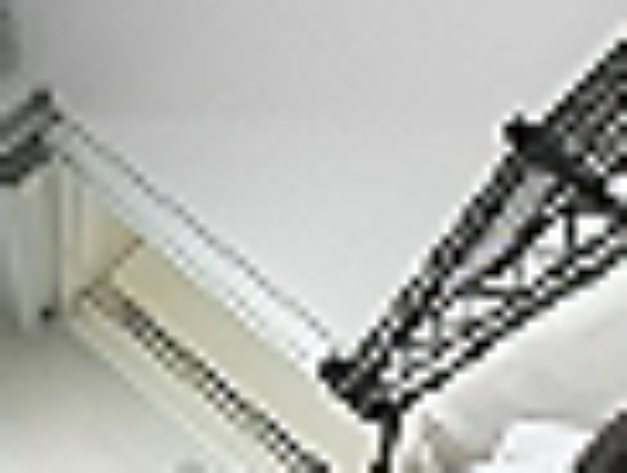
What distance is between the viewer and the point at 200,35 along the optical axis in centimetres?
122.7

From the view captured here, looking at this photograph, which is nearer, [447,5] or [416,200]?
[447,5]

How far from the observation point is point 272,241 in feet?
5.048

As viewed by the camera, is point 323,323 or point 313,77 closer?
point 313,77

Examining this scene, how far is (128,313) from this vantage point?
2733 millimetres

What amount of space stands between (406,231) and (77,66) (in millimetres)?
657

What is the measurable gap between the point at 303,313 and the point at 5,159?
2.006 feet

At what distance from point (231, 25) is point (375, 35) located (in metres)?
0.243

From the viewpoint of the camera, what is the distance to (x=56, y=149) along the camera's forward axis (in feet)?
5.887

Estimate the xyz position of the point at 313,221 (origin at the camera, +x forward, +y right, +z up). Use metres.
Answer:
(1.391, 0.002, 0.024)

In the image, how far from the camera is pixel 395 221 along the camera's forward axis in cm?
124.5

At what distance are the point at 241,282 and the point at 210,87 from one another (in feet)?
1.605

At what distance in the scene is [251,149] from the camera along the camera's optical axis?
1362mm

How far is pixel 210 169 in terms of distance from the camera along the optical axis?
1.494 meters

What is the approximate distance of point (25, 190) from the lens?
1.925 meters

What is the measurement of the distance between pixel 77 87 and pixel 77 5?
0.233m

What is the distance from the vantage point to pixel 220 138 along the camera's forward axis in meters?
1.397

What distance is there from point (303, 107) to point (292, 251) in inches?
14.85

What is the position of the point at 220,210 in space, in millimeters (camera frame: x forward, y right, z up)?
(1585, -158, 45)

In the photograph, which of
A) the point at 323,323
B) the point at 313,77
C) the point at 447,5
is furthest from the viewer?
the point at 323,323

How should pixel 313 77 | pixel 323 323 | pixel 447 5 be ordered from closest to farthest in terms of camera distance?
pixel 447 5
pixel 313 77
pixel 323 323

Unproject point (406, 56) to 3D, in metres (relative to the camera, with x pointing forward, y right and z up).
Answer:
(0.991, 0.104, 0.200)

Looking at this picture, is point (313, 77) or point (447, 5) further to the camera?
point (313, 77)
